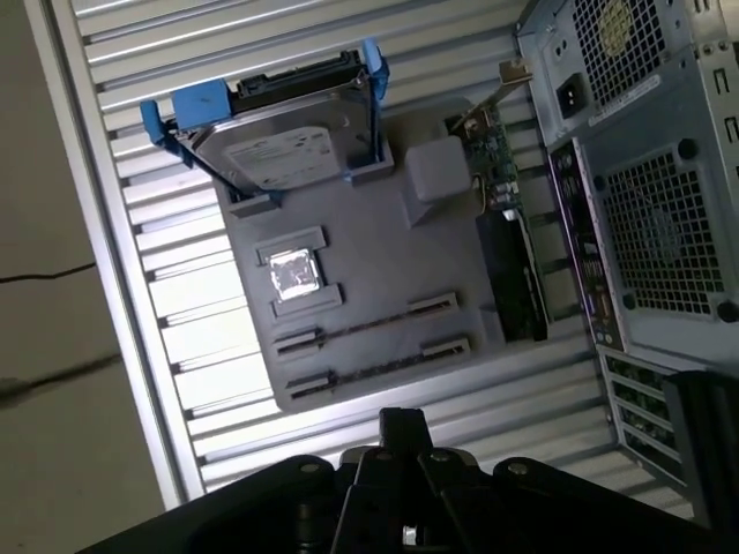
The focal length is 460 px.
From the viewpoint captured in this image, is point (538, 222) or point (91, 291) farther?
point (91, 291)

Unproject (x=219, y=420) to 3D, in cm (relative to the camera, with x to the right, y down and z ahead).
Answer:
(-12.4, 11.5, 37.6)

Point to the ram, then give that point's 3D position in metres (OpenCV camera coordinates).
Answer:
[381,365], at (0.009, 0.067, 0.367)

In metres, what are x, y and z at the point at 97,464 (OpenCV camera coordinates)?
(-0.724, 0.485, 1.198)

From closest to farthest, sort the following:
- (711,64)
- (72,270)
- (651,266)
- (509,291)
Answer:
1. (711,64)
2. (651,266)
3. (509,291)
4. (72,270)

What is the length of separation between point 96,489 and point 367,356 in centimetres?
121.3

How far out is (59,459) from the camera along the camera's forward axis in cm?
119.8

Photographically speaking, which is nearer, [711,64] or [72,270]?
[711,64]

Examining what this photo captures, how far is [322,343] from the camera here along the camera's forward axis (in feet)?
1.198

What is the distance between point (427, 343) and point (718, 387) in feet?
0.622

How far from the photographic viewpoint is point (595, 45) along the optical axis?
29.3 cm

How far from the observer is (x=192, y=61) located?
1.213 feet

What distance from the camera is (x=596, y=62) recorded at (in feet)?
0.962

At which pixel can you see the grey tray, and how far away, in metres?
[381, 247], 0.364 metres

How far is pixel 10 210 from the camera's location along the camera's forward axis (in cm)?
117.5

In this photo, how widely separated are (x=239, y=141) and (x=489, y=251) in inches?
7.26

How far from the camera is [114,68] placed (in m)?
0.369

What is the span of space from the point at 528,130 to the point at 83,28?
37.3 cm

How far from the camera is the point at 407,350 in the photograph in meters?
0.366
